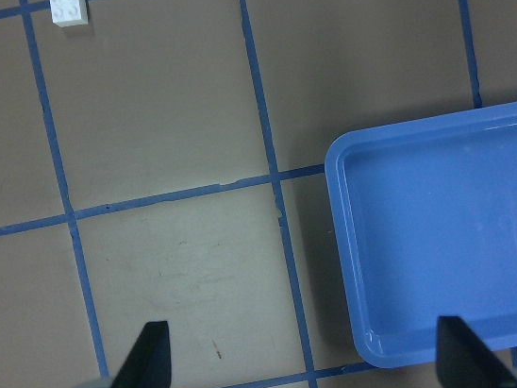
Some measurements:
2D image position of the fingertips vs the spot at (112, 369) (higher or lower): Higher
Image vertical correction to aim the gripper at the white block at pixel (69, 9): Up
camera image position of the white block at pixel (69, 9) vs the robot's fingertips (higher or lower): Higher
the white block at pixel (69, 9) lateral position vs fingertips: 0.23 meters left
